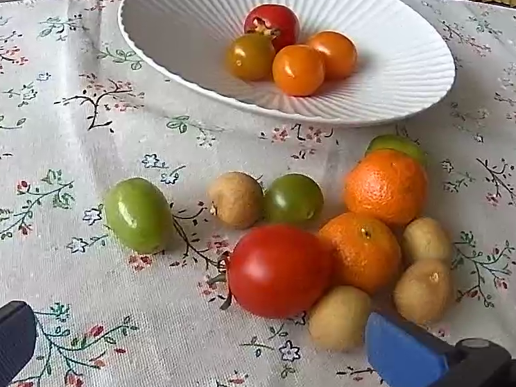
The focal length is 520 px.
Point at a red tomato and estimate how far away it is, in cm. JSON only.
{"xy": [279, 268], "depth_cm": 18.5}
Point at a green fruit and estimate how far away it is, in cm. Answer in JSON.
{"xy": [137, 211], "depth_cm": 21.2}
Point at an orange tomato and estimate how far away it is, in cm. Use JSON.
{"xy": [299, 67], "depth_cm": 28.2}
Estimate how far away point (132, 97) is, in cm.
29.6
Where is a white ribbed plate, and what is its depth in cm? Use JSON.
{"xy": [183, 14], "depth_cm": 32.6}
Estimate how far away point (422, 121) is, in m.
0.298
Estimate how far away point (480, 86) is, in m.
0.355
